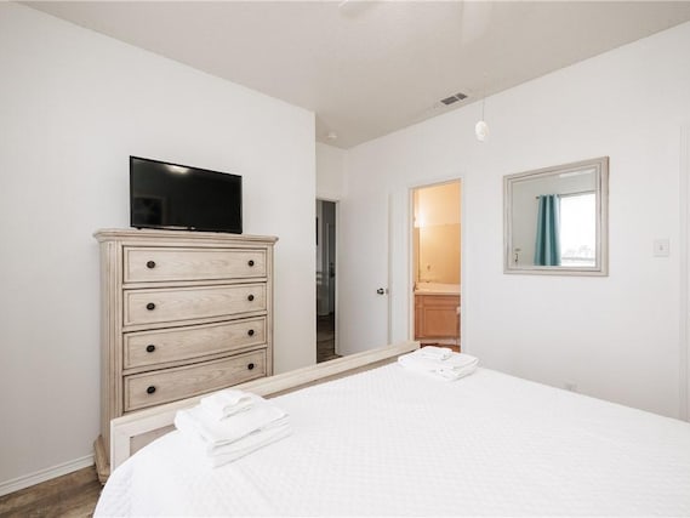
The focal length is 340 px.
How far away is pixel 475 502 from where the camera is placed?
83 cm

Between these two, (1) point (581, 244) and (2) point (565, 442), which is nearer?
(2) point (565, 442)

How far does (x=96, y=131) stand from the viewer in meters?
2.09

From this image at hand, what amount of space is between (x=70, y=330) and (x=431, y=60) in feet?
9.74

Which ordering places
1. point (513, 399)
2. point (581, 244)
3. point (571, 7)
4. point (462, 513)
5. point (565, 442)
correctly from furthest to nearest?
point (581, 244), point (571, 7), point (513, 399), point (565, 442), point (462, 513)

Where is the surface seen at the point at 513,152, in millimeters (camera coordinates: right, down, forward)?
(1394, -888, 2923)

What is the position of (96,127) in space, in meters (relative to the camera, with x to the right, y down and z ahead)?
(-1.58, -0.83, 2.09)

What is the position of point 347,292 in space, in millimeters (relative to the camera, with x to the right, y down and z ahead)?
(20, 438, 4421)

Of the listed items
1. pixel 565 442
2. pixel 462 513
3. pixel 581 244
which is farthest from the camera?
pixel 581 244

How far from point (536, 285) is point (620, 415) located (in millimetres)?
1636

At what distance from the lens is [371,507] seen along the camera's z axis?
0.79m

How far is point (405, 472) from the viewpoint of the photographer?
36.3 inches

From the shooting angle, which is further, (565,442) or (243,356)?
(243,356)

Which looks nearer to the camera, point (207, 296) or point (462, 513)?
point (462, 513)

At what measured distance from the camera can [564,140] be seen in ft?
8.70

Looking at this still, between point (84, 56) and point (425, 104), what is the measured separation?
2.63 meters

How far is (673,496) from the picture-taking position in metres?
0.88

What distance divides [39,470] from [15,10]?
261 cm

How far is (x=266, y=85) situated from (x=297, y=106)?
441 millimetres

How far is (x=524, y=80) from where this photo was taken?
9.24ft

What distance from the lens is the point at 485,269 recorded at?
3.12 meters

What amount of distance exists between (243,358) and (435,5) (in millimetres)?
2390

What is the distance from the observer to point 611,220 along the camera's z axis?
2.45 m
